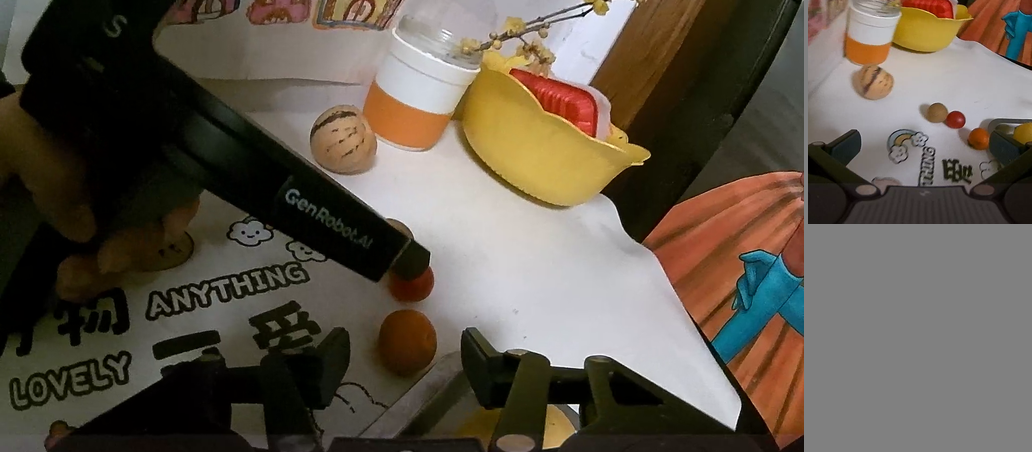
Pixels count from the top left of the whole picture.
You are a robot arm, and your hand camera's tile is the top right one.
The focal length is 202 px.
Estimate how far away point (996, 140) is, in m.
0.123
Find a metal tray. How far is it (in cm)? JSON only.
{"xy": [1005, 123], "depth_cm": 28.5}
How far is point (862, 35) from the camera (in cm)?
28.8
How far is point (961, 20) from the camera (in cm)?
35.9
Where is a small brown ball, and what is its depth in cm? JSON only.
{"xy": [937, 112], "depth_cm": 25.7}
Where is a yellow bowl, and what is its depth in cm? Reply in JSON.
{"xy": [925, 30], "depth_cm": 36.0}
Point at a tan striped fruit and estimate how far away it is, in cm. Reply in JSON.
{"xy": [873, 82], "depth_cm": 24.1}
